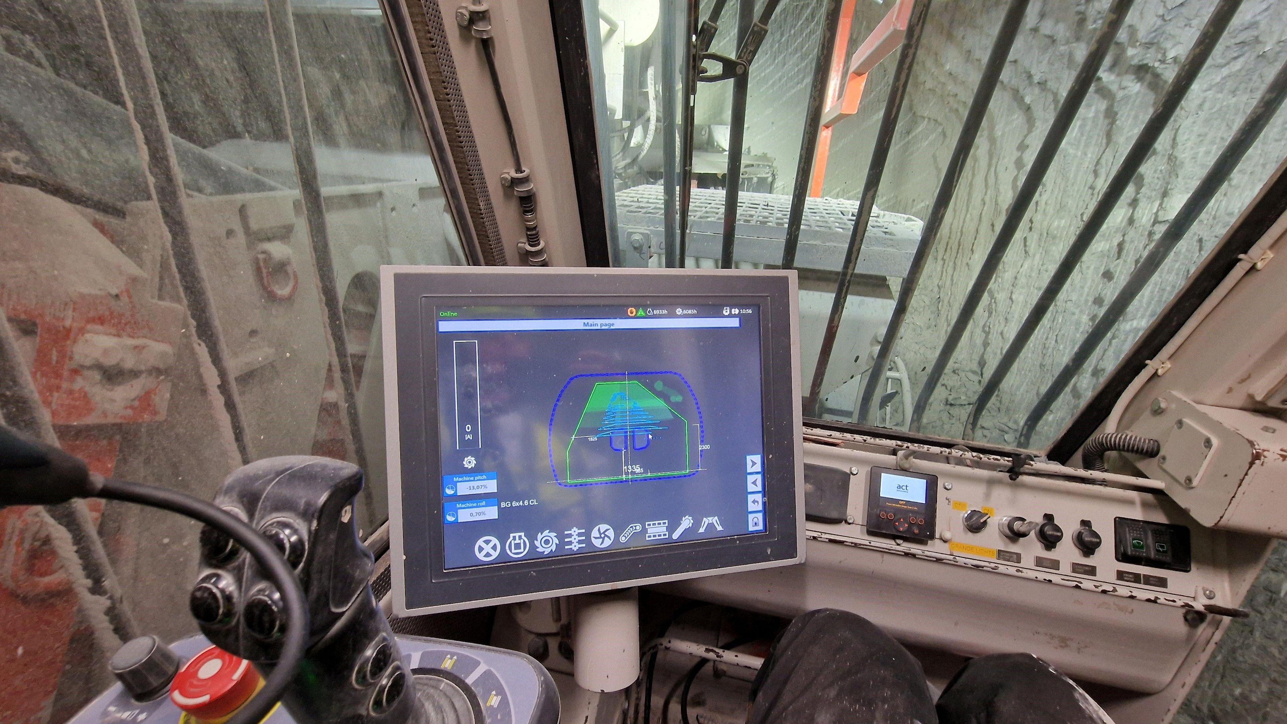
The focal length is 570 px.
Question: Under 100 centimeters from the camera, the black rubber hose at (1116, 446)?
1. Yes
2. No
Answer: 1.

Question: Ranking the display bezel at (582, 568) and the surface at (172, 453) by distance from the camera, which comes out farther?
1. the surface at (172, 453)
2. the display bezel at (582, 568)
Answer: 2.

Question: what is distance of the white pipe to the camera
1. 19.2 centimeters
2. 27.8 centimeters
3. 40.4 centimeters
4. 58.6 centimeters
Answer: 4.

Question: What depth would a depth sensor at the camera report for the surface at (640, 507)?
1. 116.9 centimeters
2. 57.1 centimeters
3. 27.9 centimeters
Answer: 2.

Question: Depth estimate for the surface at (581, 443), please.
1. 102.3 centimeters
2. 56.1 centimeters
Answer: 2.

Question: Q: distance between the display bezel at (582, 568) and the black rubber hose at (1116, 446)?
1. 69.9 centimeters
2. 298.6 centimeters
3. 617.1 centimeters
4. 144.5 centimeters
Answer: 1.

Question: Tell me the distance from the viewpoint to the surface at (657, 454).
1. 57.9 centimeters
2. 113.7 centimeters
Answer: 1.

